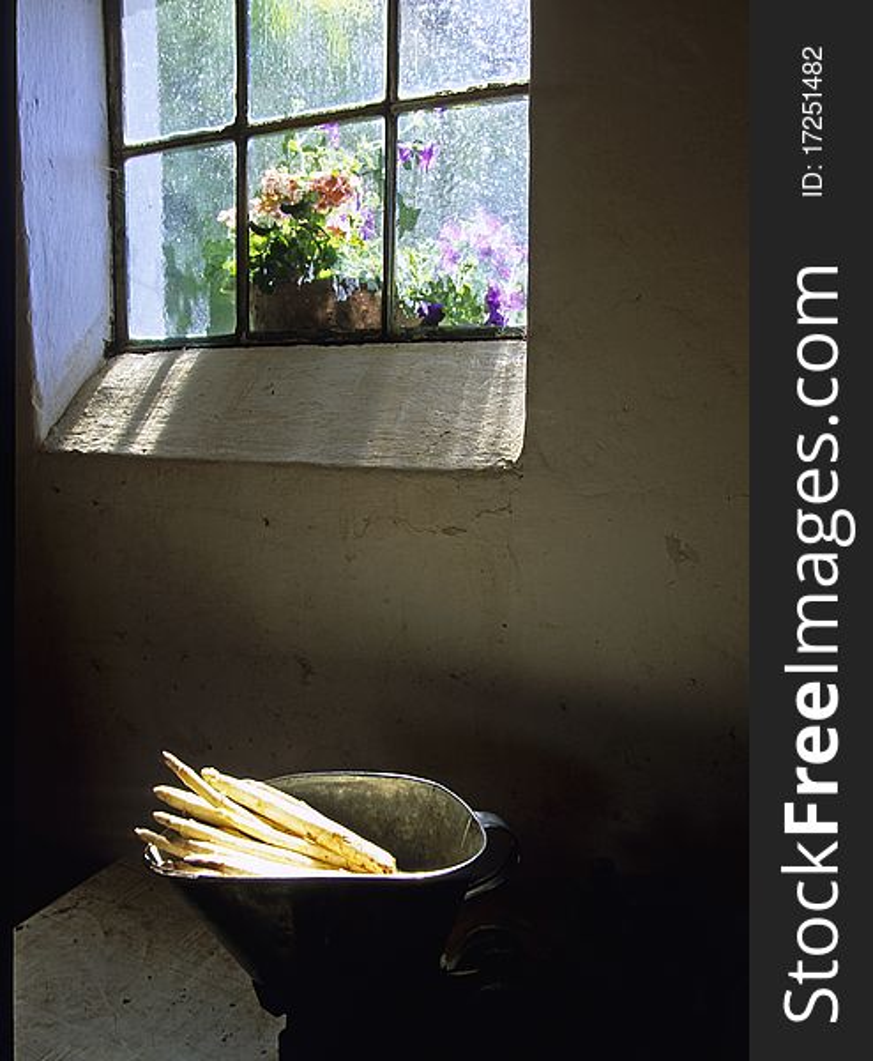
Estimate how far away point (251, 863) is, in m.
0.760
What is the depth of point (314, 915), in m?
0.738
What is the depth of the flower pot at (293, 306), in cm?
135.8
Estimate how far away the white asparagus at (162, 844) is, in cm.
79.7
